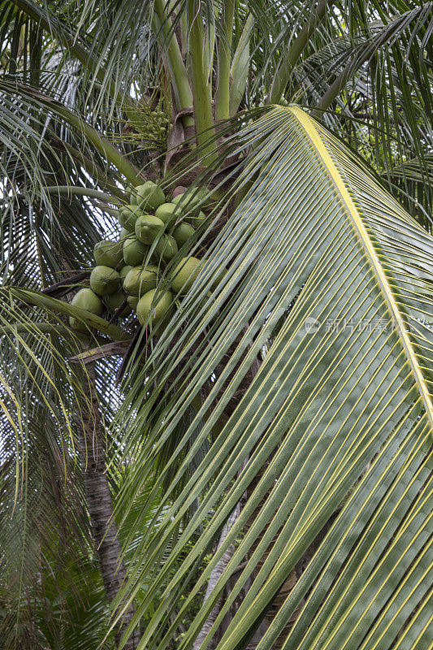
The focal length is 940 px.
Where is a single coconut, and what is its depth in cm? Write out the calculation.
Pixel: (84, 304)
Endpoints: (76, 329), (91, 289)
Size in the image = √((91 − 76)² + (329 − 289)²) = 43 px
Real size ≈ 21.7 cm
Depth = focal length × real size ÷ size in the image = 940 × 21.7 ÷ 43 = 474.4 cm
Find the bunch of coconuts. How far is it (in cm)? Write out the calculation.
Pixel: (132, 252)
Endpoints: (85, 330), (199, 190)
Size in the image = √((199 − 85)² + (330 − 190)²) = 181 px
Real size ≈ 86.5 cm
Depth = focal length × real size ÷ size in the image = 940 × 86.5 ÷ 181 = 449.2 cm
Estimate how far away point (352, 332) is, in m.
2.914
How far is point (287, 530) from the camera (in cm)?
268.1
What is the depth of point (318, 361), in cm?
293.0
